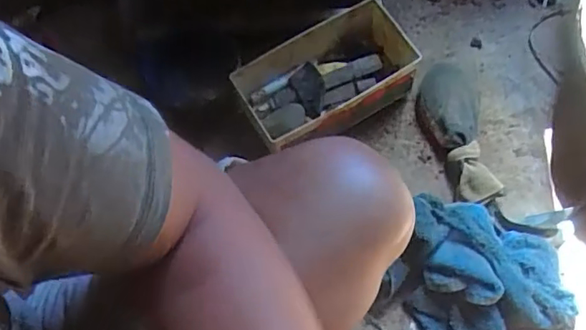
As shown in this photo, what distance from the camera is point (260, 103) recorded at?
0.84 metres

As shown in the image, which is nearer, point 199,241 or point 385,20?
point 199,241

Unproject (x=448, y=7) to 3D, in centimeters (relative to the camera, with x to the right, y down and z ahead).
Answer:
(24.3, -24.1, 88.3)

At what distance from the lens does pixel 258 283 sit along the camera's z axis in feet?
1.08

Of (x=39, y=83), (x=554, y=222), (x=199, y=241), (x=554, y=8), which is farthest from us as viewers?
(x=554, y=8)

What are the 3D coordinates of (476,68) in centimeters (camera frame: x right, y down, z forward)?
(27.8, -14.2, 84.5)

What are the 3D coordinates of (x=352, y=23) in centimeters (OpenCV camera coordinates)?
(8.4, -19.3, 79.0)

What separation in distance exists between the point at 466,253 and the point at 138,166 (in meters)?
0.52

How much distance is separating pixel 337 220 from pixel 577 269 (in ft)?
1.72

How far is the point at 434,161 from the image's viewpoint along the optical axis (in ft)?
2.64

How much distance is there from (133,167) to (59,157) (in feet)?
0.14

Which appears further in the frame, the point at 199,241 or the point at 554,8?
the point at 554,8

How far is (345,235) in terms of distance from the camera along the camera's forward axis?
1.223 ft

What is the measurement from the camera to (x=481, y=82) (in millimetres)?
835

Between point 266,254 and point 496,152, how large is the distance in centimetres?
56.5

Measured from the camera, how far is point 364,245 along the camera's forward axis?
0.37 meters

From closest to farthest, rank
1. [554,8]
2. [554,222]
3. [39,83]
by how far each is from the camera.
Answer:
[39,83] → [554,222] → [554,8]

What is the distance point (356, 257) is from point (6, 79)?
0.774 feet

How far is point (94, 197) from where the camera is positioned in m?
0.26

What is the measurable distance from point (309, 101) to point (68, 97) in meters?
0.59

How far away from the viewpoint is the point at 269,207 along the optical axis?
1.265ft

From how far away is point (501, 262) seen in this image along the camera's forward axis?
0.68 metres
